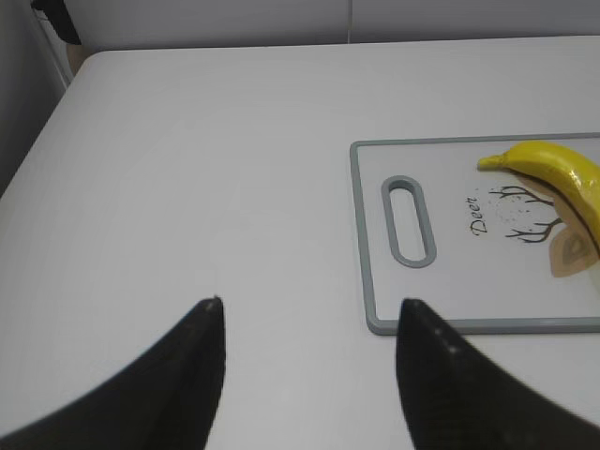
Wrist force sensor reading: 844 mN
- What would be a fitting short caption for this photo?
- Banana on a cutting board
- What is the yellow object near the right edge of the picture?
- A banana
- From the camera, how far is the plastic banana @ (x=558, y=172) (centimetres)?
- 43.8 cm
- The cutting board @ (x=367, y=244) — depth (centimetres)?
- 43.0 cm
- How do point (x=475, y=182) and point (x=484, y=339) compare, which is closer to the camera?
- point (x=484, y=339)
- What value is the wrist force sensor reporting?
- The wrist force sensor reads 844 mN.
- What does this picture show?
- A white table holds a grey-edged cutting board with a yellow banana on it, with two dark, blurry gripper fingers in the foreground.
